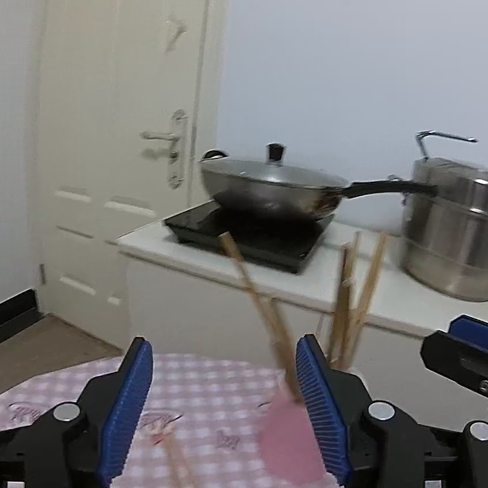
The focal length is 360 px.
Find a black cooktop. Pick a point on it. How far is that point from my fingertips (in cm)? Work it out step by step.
Where the fingertips would meet: at (224, 346), depth ≈ 13.1 cm
Black cooktop: at (283, 246), depth ≈ 61.7 cm
Forward = object depth - fingertip depth = 61.7 - 13.1 = 48.6 cm
Right of the fingertips ≈ 10.3 cm
Down from the fingertips ≈ -4.9 cm
Total distance = sqrt(forward^2 + right^2 + down^2) = sqrt(48.6^2 + 10.3^2 + (-4.9)^2) = 49.9 cm
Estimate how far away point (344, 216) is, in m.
0.949
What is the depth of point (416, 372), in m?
0.485
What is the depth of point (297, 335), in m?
0.558
